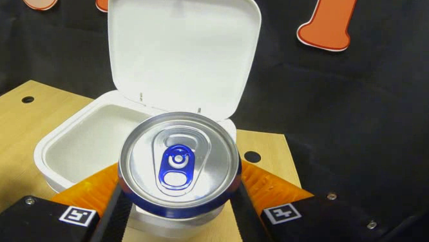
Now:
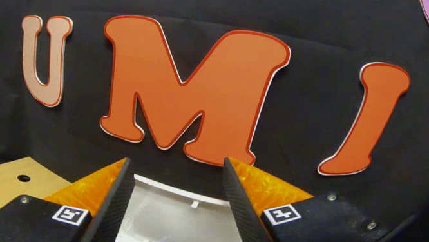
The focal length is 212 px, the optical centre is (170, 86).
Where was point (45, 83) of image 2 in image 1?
out of view
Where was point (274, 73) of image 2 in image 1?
out of view
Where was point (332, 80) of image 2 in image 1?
out of view
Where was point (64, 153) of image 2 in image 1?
[68, 48]
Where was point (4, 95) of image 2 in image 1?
[2, 19]
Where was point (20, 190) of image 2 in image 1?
[30, 102]
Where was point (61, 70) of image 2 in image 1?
out of view
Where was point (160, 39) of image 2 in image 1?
out of view
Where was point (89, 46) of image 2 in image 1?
out of view
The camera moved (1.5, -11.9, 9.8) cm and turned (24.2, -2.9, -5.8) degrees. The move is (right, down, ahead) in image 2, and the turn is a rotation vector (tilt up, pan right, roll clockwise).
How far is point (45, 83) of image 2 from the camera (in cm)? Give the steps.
Same point in image 1: out of view, so can't triangulate
Depth by eye ≈ 50.0 cm
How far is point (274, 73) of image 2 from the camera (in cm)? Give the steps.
Same point in image 1: out of view, so can't triangulate
Depth by eye ≈ 29.4 cm
